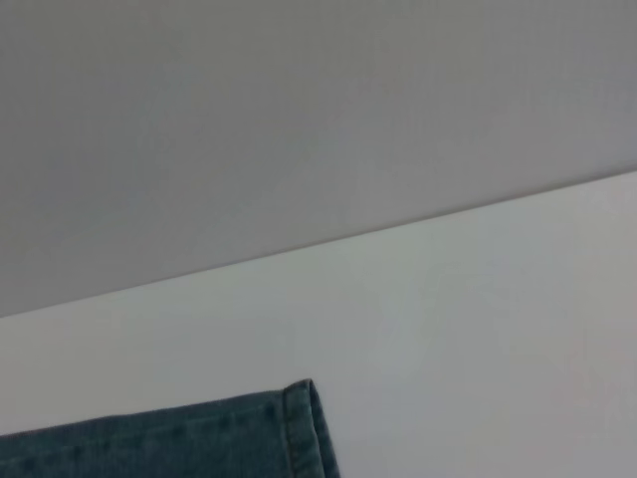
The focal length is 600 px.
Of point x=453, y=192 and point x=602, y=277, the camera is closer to point x=602, y=277.
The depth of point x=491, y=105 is 41.7 cm.
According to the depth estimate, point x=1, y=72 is 35.0 cm from the camera.
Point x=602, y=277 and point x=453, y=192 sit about 12.3 cm from each other.
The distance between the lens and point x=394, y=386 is 35.4 cm.
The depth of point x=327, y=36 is 36.6 cm.
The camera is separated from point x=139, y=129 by 38.7 cm.
